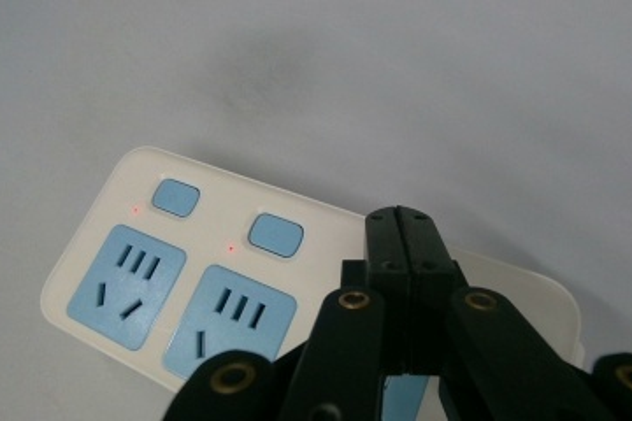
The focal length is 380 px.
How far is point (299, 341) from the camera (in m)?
0.110
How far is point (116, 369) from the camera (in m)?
0.149
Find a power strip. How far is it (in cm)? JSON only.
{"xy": [193, 276], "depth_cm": 12.3}
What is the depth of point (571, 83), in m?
0.150
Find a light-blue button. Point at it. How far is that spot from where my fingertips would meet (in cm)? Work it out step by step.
Where the fingertips would meet: pixel (386, 232), depth ~ 11.2 cm
Light-blue button: pixel (176, 195), depth ~ 13.5 cm
Ahead = object depth - fingertip depth = 13.5 - 11.2 = 2.3 cm
Right of the fingertips ~ -7.2 cm
Down from the fingertips ~ -1.2 cm
Distance = sqrt(ahead**2 + right**2 + down**2) = sqrt(2.3**2 + (-7.2)**2 + (-1.2)**2) = 7.7 cm
